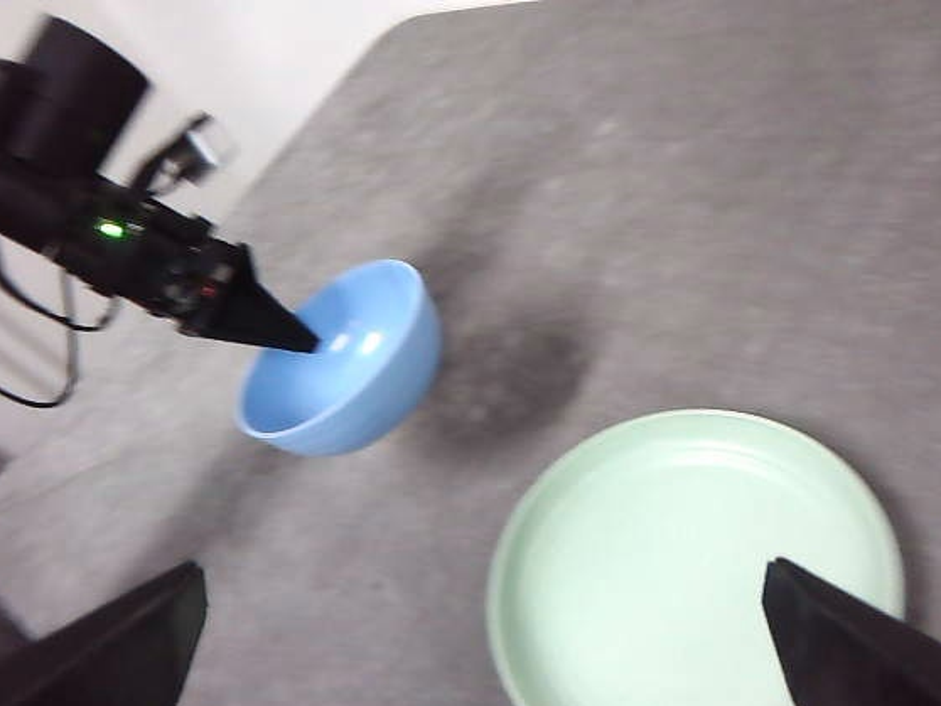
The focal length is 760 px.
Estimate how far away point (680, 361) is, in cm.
48.6
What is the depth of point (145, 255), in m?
0.403
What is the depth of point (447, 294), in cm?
62.5
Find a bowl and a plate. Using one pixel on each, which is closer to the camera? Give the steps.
Bowl: at (351, 363), depth ≈ 51.0 cm
Plate: at (688, 599), depth ≈ 39.5 cm
Depths: 39.5 < 51.0
Closer to the camera: plate
